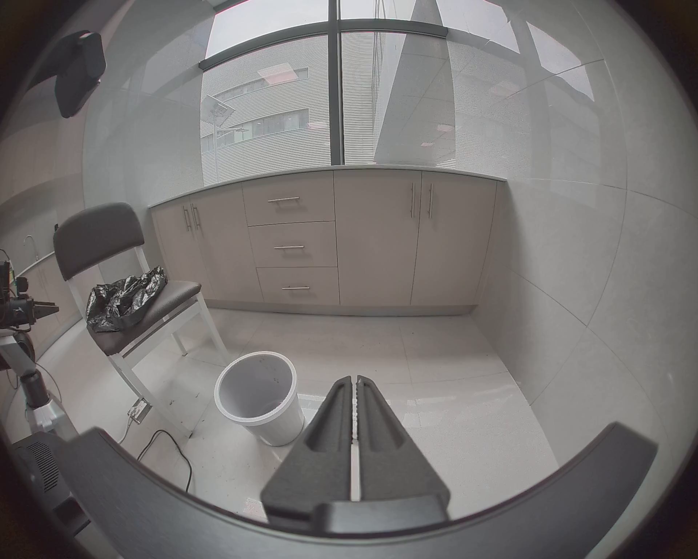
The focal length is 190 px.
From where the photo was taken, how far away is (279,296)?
1.021 meters

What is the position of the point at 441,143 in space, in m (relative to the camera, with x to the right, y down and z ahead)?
(0.623, -0.916, 1.025)

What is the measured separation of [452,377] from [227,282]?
1272 mm

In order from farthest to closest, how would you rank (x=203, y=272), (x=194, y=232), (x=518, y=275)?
(x=203, y=272), (x=194, y=232), (x=518, y=275)

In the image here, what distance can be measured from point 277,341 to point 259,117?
1.500m

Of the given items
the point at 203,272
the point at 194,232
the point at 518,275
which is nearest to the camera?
the point at 518,275

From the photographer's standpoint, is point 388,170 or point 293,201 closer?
point 388,170

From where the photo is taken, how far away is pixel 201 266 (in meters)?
0.977

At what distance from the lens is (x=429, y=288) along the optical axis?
0.925 meters

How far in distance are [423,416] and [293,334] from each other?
729mm

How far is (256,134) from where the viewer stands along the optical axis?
105.1cm

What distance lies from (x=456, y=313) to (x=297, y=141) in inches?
59.15

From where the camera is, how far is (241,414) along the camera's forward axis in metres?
0.461

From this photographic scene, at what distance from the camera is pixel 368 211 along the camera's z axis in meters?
0.792

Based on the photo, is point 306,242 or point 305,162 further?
point 305,162

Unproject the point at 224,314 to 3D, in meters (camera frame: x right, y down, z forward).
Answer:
(-0.846, 0.233, 1.128)

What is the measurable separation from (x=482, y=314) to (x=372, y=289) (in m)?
0.638

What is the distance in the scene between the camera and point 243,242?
2.937 feet

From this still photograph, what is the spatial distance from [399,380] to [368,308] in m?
0.459

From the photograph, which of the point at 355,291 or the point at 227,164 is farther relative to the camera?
the point at 227,164

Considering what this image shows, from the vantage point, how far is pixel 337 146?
103.2cm

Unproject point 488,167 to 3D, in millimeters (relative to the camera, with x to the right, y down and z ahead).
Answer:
(731, -585, 753)

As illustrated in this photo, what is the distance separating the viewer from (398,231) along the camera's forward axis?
818mm
